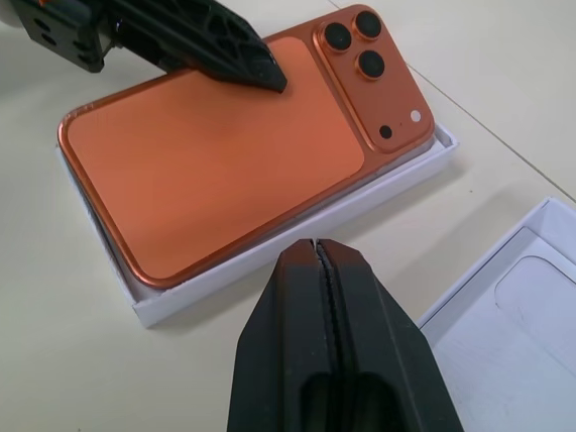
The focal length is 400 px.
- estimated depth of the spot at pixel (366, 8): 207 millimetres.
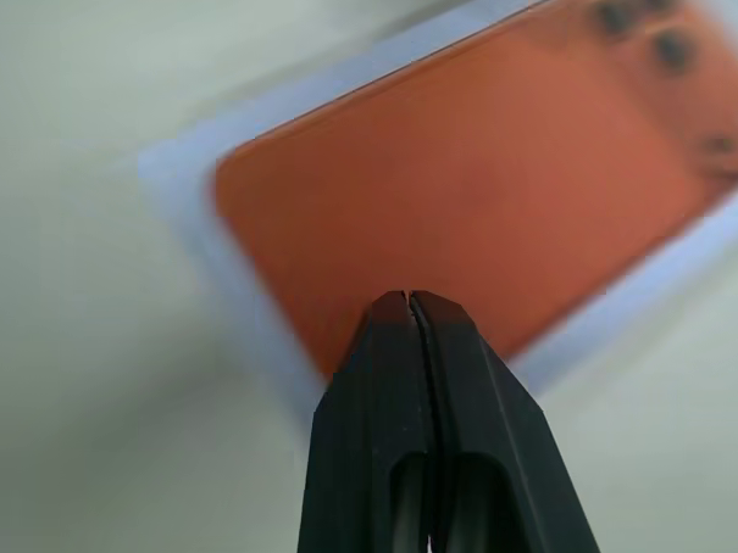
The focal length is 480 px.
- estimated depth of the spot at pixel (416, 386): 67 millimetres.
